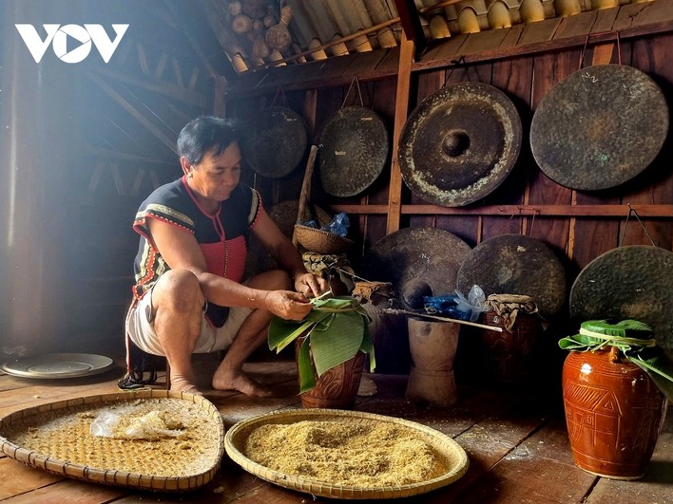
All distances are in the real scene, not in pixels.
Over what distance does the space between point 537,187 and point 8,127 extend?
295 centimetres

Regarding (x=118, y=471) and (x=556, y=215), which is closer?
(x=118, y=471)

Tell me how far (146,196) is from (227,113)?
105 cm

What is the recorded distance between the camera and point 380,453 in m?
1.56

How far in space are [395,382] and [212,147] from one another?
147 cm

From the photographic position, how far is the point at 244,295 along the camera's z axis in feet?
6.70

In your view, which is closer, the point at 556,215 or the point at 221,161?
the point at 221,161

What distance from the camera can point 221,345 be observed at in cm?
251

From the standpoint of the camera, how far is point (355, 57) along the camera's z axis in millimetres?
3812

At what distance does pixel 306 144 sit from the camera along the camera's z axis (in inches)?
153

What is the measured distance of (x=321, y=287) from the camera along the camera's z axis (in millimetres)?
2334

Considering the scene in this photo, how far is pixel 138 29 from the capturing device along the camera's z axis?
3.75 m

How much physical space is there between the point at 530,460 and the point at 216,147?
1.68 meters

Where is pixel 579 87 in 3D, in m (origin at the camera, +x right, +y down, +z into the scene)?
(1.33, -0.90, 2.86)

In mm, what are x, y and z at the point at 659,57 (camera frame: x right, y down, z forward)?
(1681, -1015, 2723)

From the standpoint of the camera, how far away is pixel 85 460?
4.65 ft

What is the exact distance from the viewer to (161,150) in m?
3.88

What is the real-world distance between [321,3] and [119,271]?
2.37 meters

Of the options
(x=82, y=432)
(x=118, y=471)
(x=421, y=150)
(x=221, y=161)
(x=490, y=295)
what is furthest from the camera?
(x=421, y=150)

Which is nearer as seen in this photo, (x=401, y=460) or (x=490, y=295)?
(x=401, y=460)

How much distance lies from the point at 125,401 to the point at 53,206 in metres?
1.52

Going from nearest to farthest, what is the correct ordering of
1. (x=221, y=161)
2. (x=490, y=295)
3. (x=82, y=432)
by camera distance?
(x=82, y=432) < (x=221, y=161) < (x=490, y=295)

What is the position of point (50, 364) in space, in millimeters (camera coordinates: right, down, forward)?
(-1436, 569, 2636)
